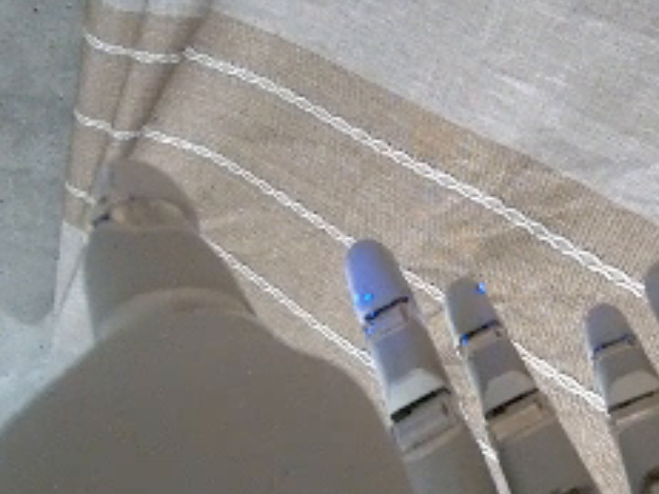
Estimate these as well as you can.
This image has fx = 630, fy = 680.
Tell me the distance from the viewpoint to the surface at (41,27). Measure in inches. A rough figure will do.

40in, roughly.

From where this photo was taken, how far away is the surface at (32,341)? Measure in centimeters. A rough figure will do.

122cm or so.

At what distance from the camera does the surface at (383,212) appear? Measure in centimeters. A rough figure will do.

72cm.

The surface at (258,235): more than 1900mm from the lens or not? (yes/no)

No

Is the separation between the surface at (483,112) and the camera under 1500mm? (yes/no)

Yes

